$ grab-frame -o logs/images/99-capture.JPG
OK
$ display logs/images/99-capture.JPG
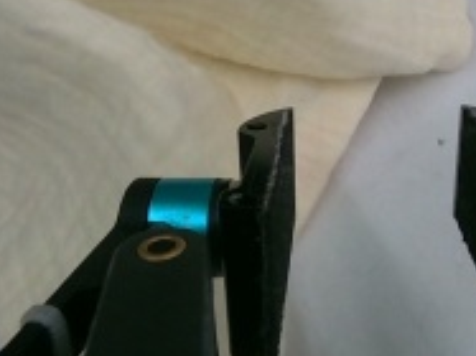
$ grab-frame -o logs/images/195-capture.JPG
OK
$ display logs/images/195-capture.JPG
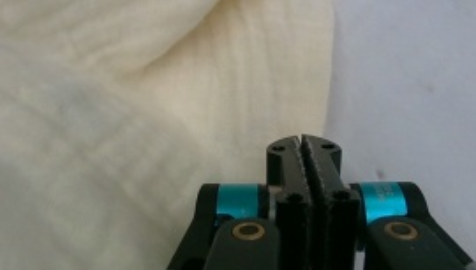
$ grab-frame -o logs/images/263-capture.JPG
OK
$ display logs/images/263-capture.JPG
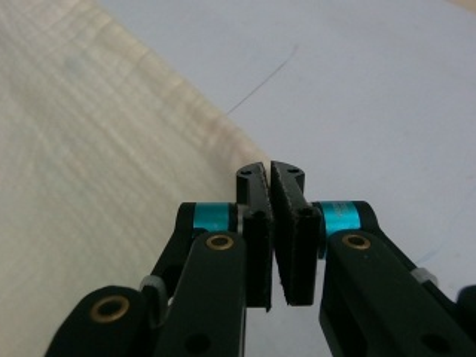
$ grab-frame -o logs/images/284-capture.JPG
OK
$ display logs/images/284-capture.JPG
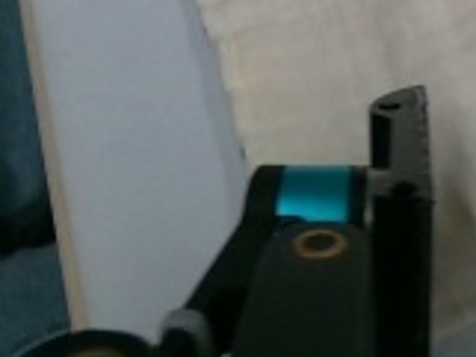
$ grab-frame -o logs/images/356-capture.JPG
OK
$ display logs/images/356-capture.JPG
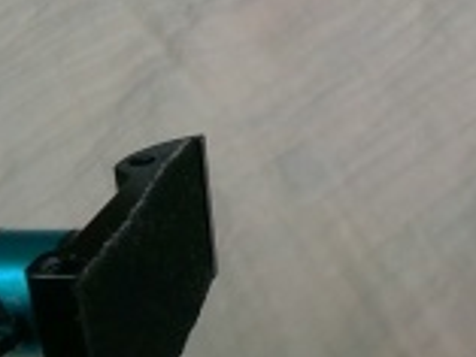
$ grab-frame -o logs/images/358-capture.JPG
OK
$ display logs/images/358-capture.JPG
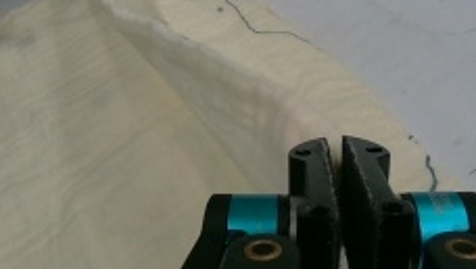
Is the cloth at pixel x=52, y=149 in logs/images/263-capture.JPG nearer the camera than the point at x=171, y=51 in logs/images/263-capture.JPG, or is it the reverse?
The cloth at pixel x=52, y=149 in logs/images/263-capture.JPG.
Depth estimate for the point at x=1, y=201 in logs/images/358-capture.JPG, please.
About 22.2 cm.
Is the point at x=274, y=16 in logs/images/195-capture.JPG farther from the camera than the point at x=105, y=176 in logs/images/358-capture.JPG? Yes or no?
No.
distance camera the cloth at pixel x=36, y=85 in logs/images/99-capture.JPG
About 13.4 cm.
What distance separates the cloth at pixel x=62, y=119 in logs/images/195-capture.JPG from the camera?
About 12.9 cm.
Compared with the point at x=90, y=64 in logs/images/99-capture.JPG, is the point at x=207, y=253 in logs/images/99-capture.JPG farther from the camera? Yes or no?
No.
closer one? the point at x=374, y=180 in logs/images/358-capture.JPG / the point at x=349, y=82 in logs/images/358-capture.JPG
The point at x=374, y=180 in logs/images/358-capture.JPG.
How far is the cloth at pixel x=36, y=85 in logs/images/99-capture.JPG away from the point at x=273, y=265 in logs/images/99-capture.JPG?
About 8.1 cm.
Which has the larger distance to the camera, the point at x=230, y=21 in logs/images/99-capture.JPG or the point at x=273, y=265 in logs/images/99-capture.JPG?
The point at x=230, y=21 in logs/images/99-capture.JPG.
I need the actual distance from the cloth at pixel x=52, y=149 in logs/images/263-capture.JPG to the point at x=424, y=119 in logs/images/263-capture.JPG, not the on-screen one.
About 21.4 cm.
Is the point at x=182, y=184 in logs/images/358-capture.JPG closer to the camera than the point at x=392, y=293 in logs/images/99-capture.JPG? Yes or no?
No.
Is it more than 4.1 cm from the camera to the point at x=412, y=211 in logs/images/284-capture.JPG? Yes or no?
Yes.
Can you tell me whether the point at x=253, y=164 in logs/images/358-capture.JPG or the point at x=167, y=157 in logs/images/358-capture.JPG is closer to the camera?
The point at x=253, y=164 in logs/images/358-capture.JPG.
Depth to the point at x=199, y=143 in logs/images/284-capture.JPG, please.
About 13.9 cm.
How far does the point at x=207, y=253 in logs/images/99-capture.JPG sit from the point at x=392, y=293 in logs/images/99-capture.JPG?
About 8.4 cm.
